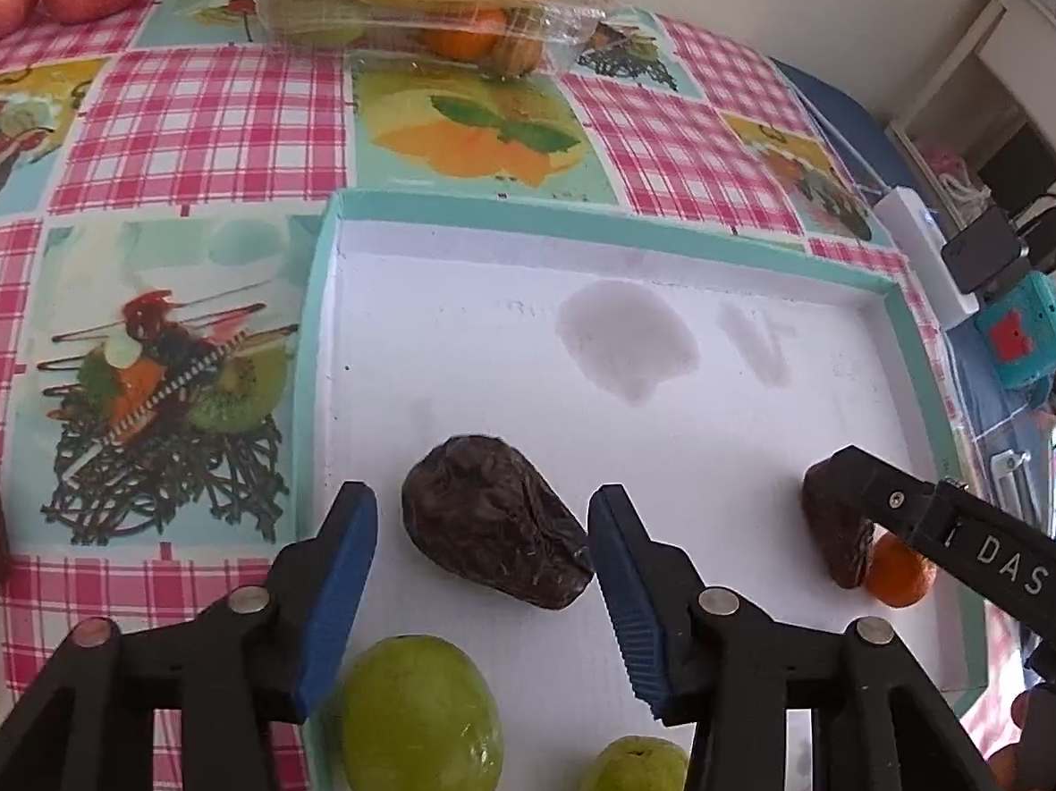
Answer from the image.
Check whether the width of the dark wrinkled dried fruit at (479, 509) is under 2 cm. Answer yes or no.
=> No
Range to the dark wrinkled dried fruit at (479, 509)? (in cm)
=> 12.3 cm
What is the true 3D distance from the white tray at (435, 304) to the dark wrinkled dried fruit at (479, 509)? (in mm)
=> 78 mm
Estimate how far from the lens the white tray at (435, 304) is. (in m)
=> 0.179 m
